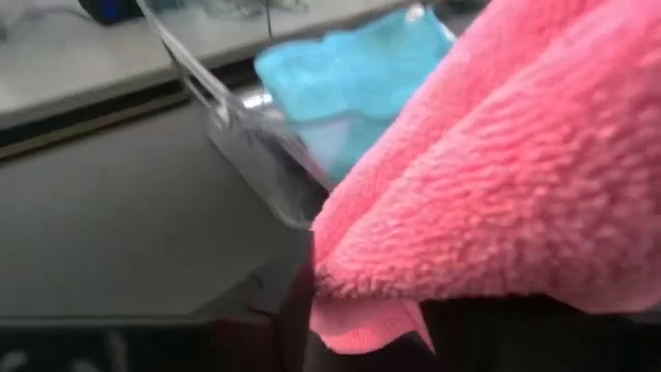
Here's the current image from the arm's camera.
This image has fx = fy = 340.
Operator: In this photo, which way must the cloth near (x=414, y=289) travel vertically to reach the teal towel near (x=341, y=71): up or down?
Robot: up
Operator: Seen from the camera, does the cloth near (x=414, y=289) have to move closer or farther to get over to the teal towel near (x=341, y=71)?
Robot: farther
